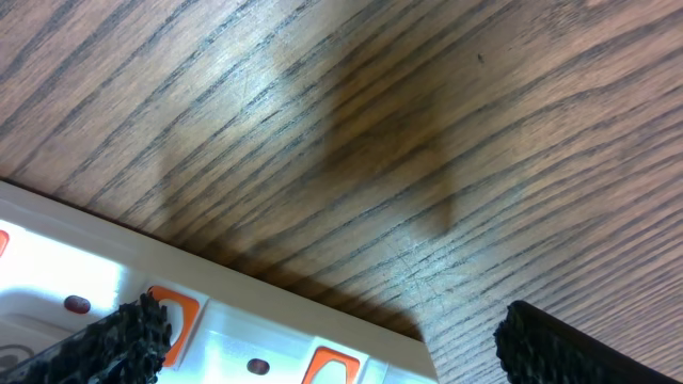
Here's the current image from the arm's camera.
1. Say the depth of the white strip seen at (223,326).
10 cm
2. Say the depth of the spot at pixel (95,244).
10 cm
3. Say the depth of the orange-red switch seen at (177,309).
10 cm
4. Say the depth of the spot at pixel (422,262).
12 cm
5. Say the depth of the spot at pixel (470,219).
12 cm
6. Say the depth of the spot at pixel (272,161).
11 cm
